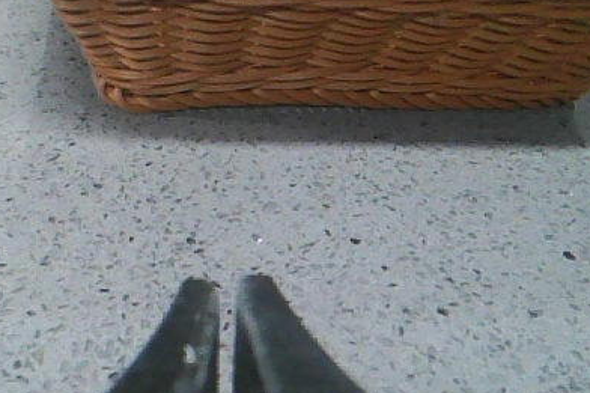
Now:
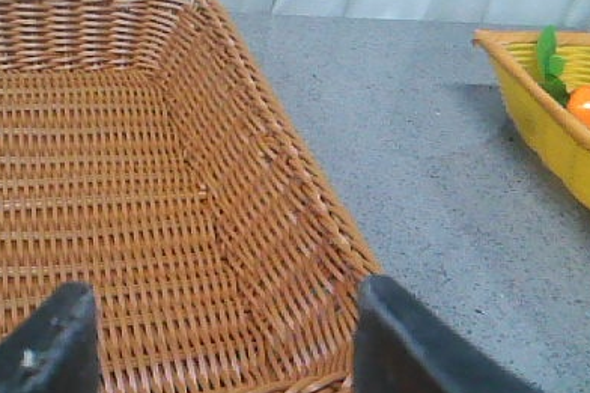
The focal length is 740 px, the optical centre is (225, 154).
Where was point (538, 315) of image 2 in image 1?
out of view
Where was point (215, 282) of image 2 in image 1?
out of view
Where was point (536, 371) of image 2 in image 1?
out of view
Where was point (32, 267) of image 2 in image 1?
out of view
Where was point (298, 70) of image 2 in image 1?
out of view
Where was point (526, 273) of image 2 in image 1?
out of view
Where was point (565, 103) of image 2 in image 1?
out of view
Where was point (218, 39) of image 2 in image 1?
out of view
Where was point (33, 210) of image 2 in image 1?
out of view
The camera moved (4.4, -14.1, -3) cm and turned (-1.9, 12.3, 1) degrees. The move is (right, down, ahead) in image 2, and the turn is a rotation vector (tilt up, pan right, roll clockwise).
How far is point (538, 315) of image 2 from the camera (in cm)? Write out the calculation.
In image 1: out of view, so can't triangulate
Depth by eye ≈ 41.1 cm
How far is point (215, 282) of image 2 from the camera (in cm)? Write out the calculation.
In image 1: out of view, so can't triangulate
Depth by eye ≈ 36.0 cm
